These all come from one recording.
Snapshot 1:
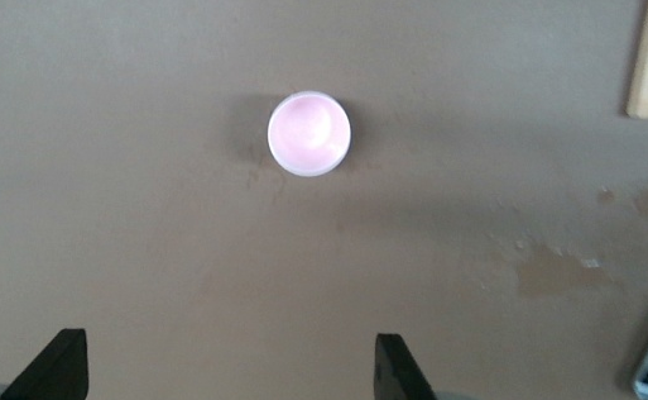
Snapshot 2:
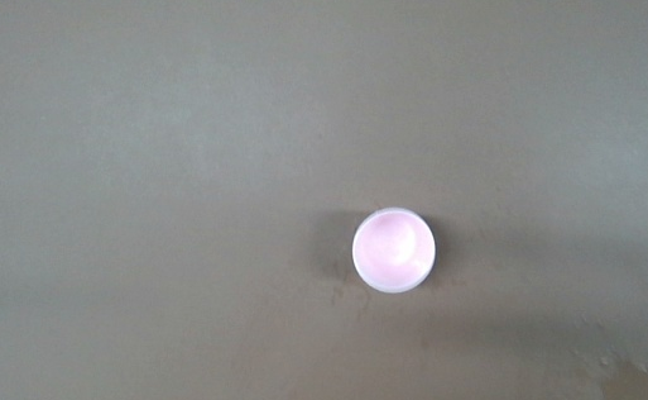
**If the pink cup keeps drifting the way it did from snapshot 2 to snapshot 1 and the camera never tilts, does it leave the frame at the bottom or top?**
top

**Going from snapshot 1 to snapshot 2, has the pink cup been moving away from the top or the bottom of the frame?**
the top

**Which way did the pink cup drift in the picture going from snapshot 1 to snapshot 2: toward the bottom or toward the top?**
toward the bottom

